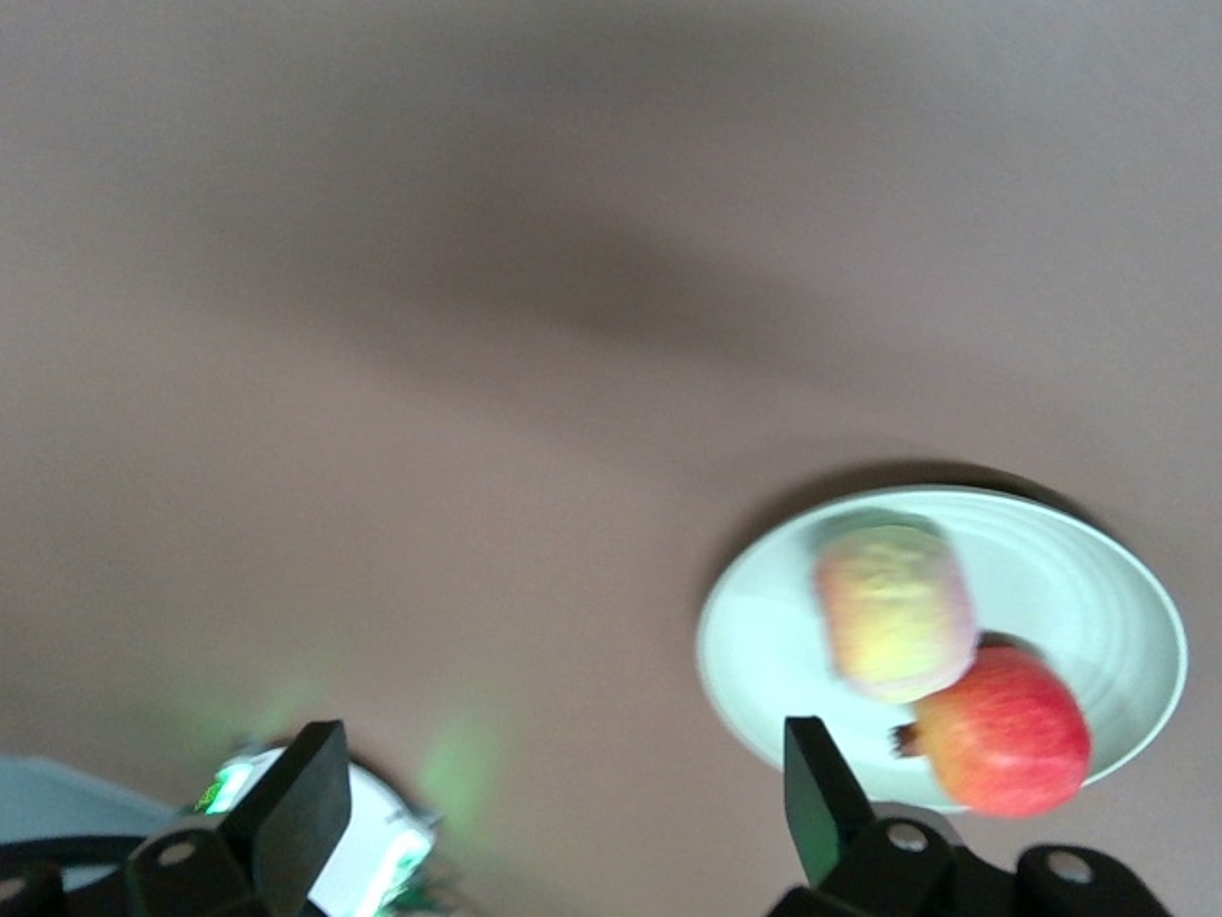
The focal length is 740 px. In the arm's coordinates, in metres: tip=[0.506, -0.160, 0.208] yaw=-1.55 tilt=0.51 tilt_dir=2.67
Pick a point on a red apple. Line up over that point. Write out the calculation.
Red apple: at (999, 730)
Going straight down, the gripper lands at: (706, 351)
Error right in the picture ≈ 0.153 m
Error up in the picture ≈ -0.144 m
Picture right, in the arm's axes = (cos(yaw), sin(yaw)) = (cos(-1.55), sin(-1.55)) = (0.021, -1.000)
Picture up, in the arm's axes = (-sin(yaw), cos(yaw)) = (1.000, 0.021)
Move = error right × picture right + error up × picture up = 0.153 × (0.021, -1.000) + (-0.144) × (1.000, 0.021) = (-0.141, -0.156) m
Goal = tip + move = (0.506, -0.160) + (-0.141, -0.156) = (0.365, -0.316) m
Distance to move = √((-0.141)² + (-0.156)²) = 0.210 m
Lined up already (within 0.02 m)? 0.210 ≥ 0.02, so no
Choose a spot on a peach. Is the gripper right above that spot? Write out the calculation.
Peach: at (892, 606)
Going straight down, the gripper lands at: (706, 351)
Error right in the picture ≈ 0.093 m
Error up in the picture ≈ -0.078 m
Picture right, in the arm's axes = (cos(yaw), sin(yaw)) = (cos(-1.55), sin(-1.55)) = (0.021, -1.000)
Picture up, in the arm's axes = (-sin(yaw), cos(yaw)) = (1.000, 0.021)
Move = error right × picture right + error up × picture up = 0.093 × (0.021, -1.000) + (-0.078) × (1.000, 0.021) = (-0.076, -0.095) m
Goal = tip + move = (0.506, -0.160) + (-0.076, -0.095) = (0.430, -0.255) m
Distance to move = √((-0.076)² + (-0.095)²) = 0.122 m
Lined up (within 0.02 m)? 0.122 ≥ 0.02, so no
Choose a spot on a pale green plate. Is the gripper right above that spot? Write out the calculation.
Pale green plate: at (1106, 591)
Going straight down, the gripper lands at: (706, 351)
Error right in the picture ≈ 0.198 m
Error up in the picture ≈ -0.099 m
Picture right, in the arm's axes = (cos(yaw), sin(yaw)) = (cos(-1.55), sin(-1.55)) = (0.021, -1.000)
Picture up, in the arm's axes = (-sin(yaw), cos(yaw)) = (1.000, 0.021)
Move = error right × picture right + error up × picture up = 0.198 × (0.021, -1.000) + (-0.099) × (1.000, 0.021) = (-0.095, -0.200) m
Goal = tip + move = (0.506, -0.160) + (-0.095, -0.200) = (0.411, -0.360) m
Distance to move = √((-0.095)² + (-0.200)²) = 0.221 m
Lined up (within 0.02 m)? 0.221 ≥ 0.02, so no
